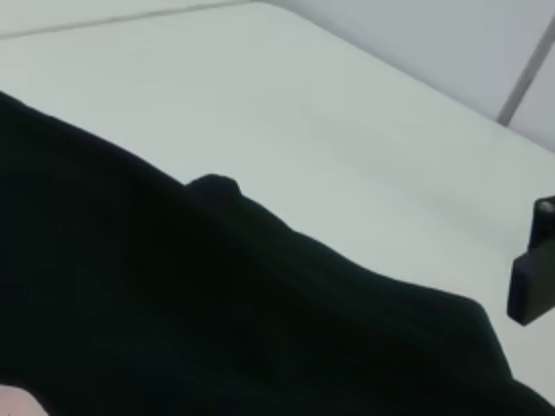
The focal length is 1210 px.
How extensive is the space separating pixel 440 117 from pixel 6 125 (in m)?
0.38

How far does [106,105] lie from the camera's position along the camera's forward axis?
1.977ft

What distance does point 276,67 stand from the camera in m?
0.77

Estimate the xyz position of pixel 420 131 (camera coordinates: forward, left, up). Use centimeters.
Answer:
(78.1, -9.0, 4.9)

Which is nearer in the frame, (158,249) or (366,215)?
(158,249)

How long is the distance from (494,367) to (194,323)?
5.22 inches

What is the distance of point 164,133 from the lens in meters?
0.60

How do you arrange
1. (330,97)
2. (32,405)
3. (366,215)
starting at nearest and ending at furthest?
(32,405) < (366,215) < (330,97)

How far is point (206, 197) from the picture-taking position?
1.720 feet

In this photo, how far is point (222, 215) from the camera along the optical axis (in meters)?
0.51

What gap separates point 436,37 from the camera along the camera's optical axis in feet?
2.87

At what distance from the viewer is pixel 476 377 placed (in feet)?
1.56

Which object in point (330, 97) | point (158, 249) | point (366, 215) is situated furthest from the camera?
point (330, 97)

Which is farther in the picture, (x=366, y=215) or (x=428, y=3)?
(x=428, y=3)

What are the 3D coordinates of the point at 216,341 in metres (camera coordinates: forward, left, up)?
(0.434, 0.022, -0.047)

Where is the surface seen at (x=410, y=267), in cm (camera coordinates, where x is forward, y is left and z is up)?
(58.4, -6.2, -2.8)

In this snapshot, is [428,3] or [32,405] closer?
[32,405]

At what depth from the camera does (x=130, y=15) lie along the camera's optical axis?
2.428 feet

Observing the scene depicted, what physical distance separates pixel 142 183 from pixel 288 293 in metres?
0.08

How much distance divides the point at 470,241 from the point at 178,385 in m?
0.28

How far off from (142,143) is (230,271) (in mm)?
126

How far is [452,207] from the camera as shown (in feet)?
2.24

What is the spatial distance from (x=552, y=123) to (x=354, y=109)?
16.8 centimetres
